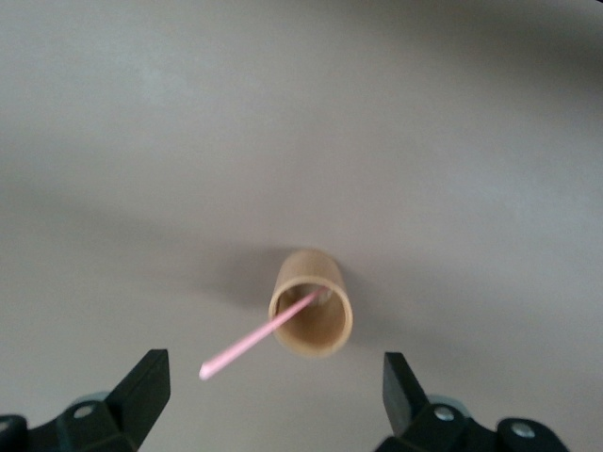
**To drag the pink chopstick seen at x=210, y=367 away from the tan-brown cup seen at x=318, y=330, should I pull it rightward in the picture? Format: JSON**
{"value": "no"}

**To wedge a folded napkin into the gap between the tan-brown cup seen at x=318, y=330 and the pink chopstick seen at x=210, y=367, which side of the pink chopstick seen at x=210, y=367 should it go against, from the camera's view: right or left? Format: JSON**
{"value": "right"}

